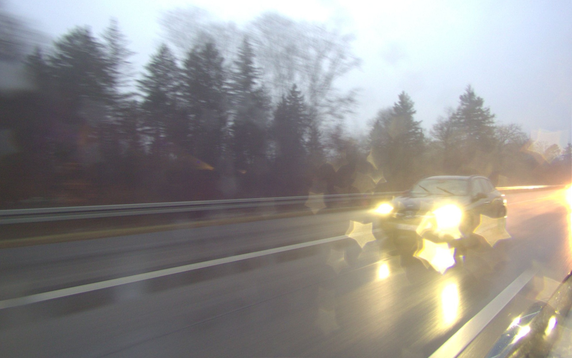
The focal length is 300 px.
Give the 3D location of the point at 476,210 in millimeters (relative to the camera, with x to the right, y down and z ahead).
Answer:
(4103, 642, 6471)

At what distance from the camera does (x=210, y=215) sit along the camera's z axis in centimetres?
1422

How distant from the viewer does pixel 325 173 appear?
21920mm

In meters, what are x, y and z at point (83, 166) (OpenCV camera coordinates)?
(-19.02, -1.11, 27.59)

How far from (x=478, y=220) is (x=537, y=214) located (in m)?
8.22

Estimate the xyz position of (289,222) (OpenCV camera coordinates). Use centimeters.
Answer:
(10, 139, 1003)

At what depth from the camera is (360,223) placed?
9957 millimetres

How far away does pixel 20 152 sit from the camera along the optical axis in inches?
684

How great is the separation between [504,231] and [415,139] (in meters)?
22.4

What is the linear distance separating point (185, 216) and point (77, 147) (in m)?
20.8

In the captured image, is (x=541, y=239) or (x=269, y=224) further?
(x=269, y=224)

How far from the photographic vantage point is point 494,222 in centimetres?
760

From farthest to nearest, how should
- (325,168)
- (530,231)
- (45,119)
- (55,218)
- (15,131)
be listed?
(325,168) → (45,119) → (15,131) → (530,231) → (55,218)

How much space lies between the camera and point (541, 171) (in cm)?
8026

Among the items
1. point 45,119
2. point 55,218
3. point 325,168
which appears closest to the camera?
point 55,218

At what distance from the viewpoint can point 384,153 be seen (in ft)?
95.5

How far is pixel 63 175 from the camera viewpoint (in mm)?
27724

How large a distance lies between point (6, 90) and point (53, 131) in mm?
3138

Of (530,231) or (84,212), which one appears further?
(530,231)

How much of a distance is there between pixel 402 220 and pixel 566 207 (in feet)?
48.5

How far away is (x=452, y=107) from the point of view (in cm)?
6054

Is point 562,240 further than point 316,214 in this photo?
No

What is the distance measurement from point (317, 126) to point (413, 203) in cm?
3545
